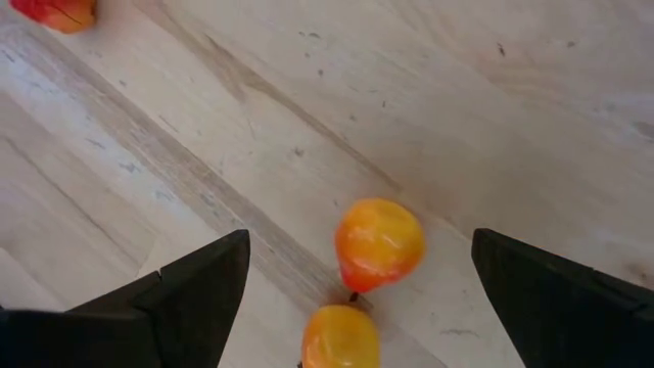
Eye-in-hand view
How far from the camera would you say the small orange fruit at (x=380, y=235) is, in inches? 4.2
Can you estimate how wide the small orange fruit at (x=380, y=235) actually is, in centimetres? 3.0
